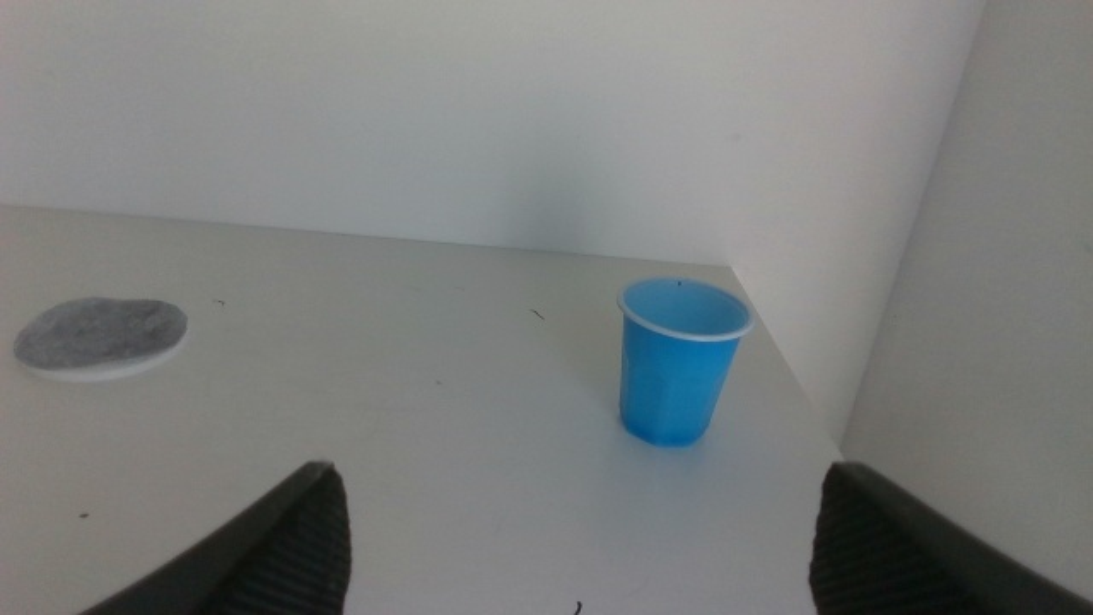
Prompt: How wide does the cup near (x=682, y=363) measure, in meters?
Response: roughly 0.056 meters

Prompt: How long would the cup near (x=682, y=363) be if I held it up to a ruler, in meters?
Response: roughly 0.092 meters

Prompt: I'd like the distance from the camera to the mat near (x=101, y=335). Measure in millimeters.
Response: roughly 458 millimeters

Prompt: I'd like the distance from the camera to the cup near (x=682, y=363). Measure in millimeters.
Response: roughly 383 millimeters

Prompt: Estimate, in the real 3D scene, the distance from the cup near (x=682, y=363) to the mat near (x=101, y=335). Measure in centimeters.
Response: roughly 33.8 centimeters

